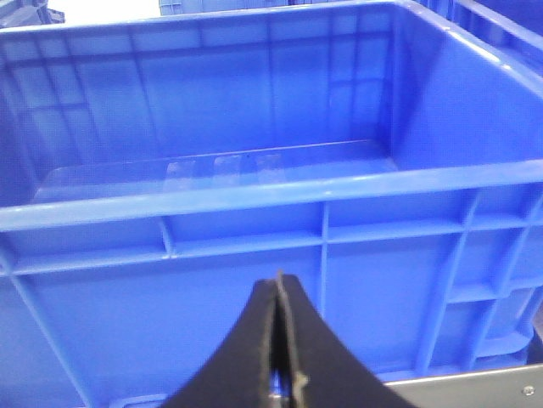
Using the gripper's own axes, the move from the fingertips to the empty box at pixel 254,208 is 0.8 cm left, 0.7 cm up and 5.6 cm forward.
